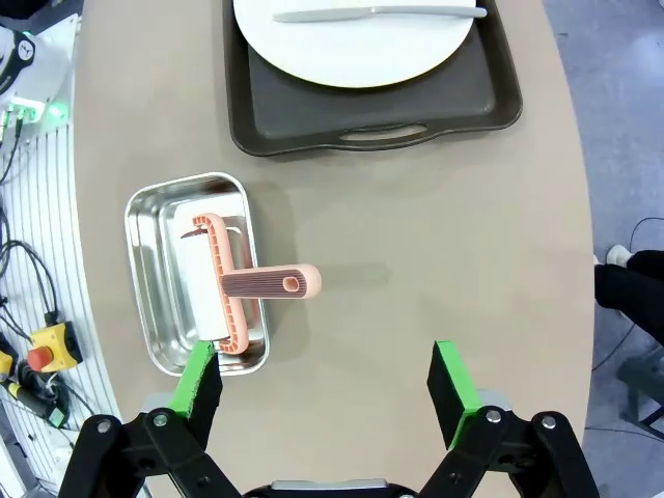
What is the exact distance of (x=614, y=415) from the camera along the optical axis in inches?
45.43

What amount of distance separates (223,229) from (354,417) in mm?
242

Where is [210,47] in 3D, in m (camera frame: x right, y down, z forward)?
(-0.137, -0.235, 0.363)

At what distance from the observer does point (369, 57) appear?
33.3 centimetres

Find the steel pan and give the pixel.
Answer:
(144,223)

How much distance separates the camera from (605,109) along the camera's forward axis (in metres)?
1.116

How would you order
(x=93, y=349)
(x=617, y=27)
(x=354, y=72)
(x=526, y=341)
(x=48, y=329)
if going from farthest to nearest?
(x=617, y=27) → (x=93, y=349) → (x=48, y=329) → (x=526, y=341) → (x=354, y=72)

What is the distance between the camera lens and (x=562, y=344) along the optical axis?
363 millimetres

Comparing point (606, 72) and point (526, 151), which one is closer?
point (526, 151)

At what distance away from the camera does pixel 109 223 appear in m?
0.388

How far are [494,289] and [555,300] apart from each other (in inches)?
3.06

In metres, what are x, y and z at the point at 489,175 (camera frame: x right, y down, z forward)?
(0.160, -0.082, 0.355)

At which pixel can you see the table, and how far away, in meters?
[435,249], 0.365 meters

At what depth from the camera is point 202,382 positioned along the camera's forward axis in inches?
4.49

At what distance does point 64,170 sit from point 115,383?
0.397m

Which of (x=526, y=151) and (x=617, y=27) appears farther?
(x=617, y=27)

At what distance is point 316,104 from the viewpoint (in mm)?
358

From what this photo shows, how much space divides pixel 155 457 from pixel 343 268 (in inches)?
11.82

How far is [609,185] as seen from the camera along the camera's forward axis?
1146 millimetres
